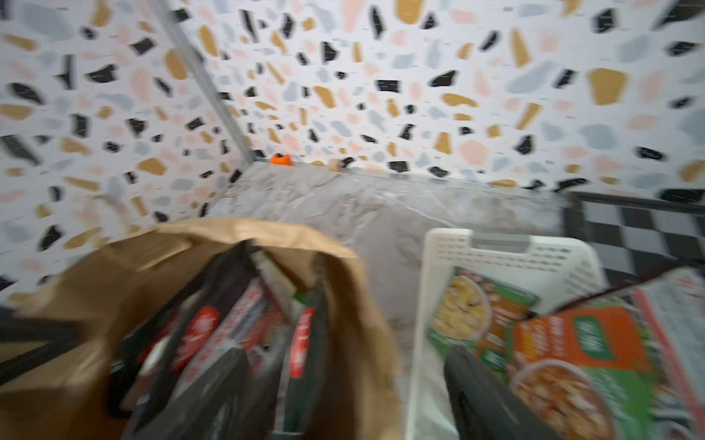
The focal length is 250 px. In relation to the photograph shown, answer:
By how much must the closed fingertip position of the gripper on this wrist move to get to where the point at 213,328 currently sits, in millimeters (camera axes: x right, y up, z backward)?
(-111, -34, -107)

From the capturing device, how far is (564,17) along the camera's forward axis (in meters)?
0.340

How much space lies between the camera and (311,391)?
0.175 metres

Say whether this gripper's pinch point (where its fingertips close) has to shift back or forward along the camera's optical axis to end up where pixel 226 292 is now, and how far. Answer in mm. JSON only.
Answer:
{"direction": "forward", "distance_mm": 117}

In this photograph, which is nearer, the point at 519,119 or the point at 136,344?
the point at 136,344

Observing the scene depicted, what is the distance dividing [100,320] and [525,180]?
2.220 feet

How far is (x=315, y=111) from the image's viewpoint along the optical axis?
2.059ft

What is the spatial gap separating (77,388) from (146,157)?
1.912 feet

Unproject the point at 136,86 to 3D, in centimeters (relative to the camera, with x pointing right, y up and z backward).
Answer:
(-49.1, 28.7, -57.1)

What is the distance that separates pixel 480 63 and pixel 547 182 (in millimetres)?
272

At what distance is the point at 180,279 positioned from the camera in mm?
238

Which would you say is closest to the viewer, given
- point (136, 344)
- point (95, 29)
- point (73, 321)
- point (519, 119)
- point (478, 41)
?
point (73, 321)

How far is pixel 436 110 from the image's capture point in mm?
501

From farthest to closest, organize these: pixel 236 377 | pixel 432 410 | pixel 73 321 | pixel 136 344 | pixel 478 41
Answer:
pixel 478 41
pixel 432 410
pixel 136 344
pixel 73 321
pixel 236 377

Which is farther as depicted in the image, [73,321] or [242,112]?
[242,112]

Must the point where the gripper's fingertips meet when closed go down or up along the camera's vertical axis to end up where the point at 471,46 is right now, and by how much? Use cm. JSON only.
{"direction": "up", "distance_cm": 31.6}

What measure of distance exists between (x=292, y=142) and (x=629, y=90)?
697 mm

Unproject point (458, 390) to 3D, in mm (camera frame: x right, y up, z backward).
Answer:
(40, -57, -88)

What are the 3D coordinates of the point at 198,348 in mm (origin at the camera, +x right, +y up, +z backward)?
(-116, -94, -192)

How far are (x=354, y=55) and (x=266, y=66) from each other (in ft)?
0.760

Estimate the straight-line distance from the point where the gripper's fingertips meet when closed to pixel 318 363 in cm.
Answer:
10.5

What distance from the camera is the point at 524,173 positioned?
51.3 cm

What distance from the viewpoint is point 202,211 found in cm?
75.6

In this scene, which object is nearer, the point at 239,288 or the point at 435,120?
the point at 239,288

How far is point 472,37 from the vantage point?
0.396 m

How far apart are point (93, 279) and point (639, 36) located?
2.140ft

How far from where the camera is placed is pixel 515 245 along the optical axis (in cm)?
36.3
